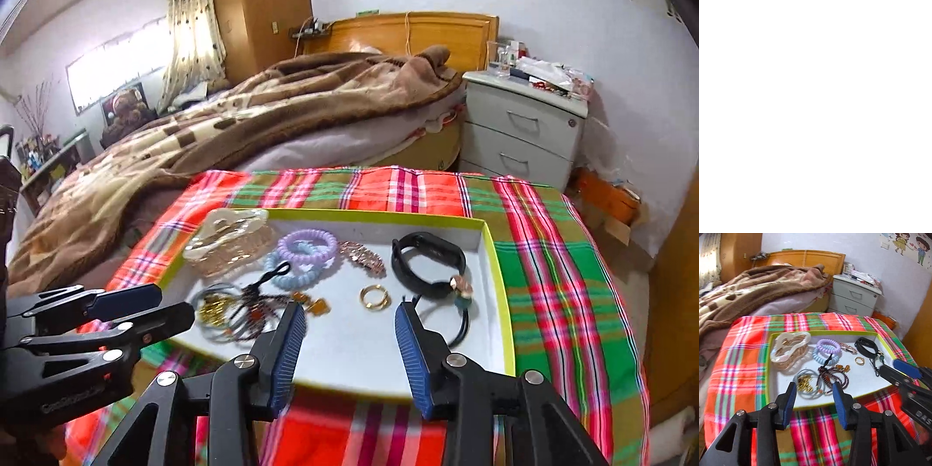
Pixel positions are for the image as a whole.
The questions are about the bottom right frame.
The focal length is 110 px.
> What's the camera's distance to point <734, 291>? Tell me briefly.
Point <734, 291> is at a depth of 61.7 cm.
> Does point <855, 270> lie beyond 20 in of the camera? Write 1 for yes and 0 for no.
1
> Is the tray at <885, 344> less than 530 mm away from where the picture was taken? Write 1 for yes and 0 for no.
1
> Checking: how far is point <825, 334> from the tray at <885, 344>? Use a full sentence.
As the crow flies, point <825, 334> to the tray at <885, 344> is 16.5 cm.
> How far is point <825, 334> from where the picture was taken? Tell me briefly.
Point <825, 334> lies at roughly 24.8 cm from the camera.
